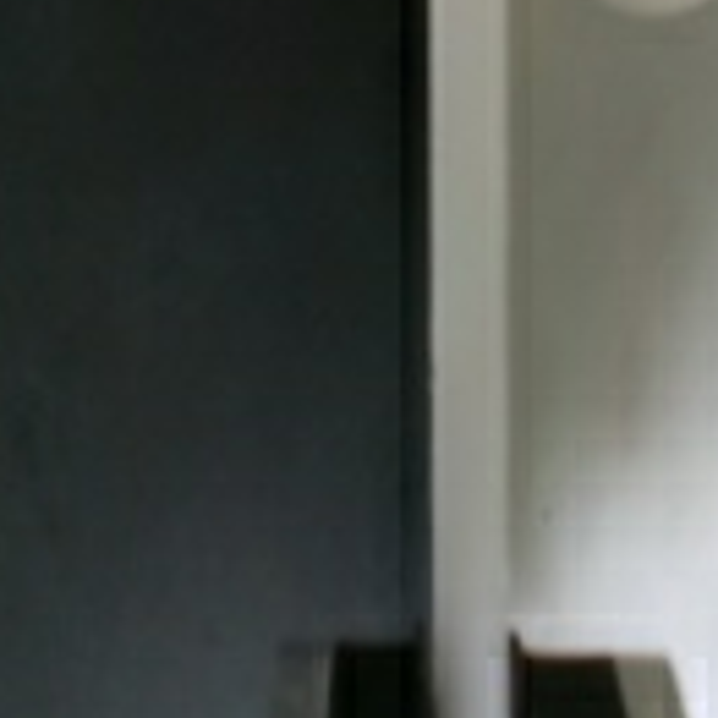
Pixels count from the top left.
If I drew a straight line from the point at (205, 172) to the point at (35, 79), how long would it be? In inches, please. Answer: Close to 1.0 inches.
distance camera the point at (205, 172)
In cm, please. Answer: Approximately 11.9 centimeters.
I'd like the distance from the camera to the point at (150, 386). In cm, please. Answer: 12.4 centimeters.
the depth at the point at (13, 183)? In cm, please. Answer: The depth is 12.4 centimeters.
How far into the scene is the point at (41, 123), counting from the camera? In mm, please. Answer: Around 123 millimeters.
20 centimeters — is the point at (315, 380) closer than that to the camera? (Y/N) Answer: Y
